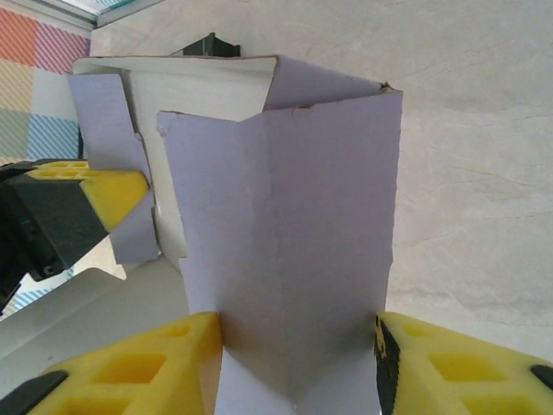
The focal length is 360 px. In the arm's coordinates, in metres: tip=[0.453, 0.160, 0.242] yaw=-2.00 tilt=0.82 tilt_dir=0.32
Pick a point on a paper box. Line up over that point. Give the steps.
Paper box: pixel (273, 151)
Where the gripper would land: (296, 331)
Gap right in the image ≈ 0.017 m, ignoring height (the point only appears left of the landing spot because of the viewpoint)
Gap up in the image ≈ 0.040 m
Image right, in the arm's axes = (cos(yaw), sin(yaw)) = (cos(-2.00), sin(-2.00)) = (-0.416, -0.909)
Image up, in the arm's axes = (-sin(yaw), cos(yaw)) = (0.909, -0.416)
Move = gap right × image right + gap up × image up = 0.017 × (-0.416, -0.909) + 0.040 × (0.909, -0.416) = (0.029, -0.032) m
Goal = tip + move = (0.453, 0.160) + (0.029, -0.032) = (0.482, 0.128) m
Distance to move = √(0.029² + (-0.032)²) = 0.043 m
Already lined up (within 0.02 m)? 0.043 ≥ 0.02, so no
